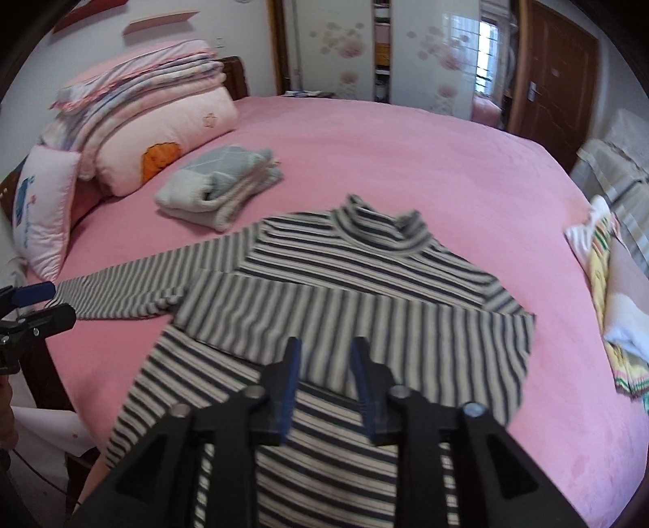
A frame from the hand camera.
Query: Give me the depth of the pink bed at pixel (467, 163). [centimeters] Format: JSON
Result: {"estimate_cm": 57.3}
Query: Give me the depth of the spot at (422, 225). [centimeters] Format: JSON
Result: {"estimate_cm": 33.2}
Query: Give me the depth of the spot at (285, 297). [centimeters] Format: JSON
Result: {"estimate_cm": 29.5}
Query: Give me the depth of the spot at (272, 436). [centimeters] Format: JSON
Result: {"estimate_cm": 6.4}
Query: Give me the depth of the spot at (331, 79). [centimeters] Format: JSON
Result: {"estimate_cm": 164.0}
